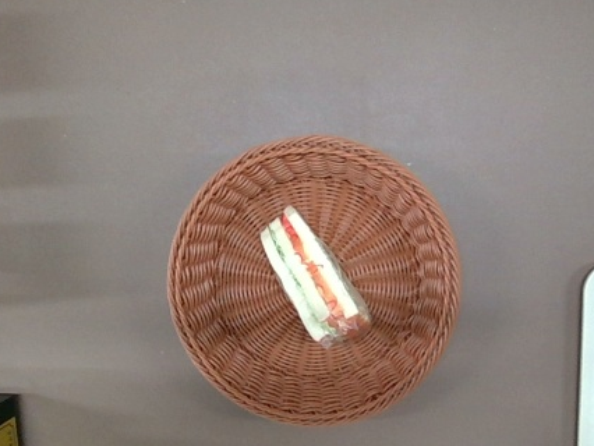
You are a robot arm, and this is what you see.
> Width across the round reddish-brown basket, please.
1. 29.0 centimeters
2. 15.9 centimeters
1
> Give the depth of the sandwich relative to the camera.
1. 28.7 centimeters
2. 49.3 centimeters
2
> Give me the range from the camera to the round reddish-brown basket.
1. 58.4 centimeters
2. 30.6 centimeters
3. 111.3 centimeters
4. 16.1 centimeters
1
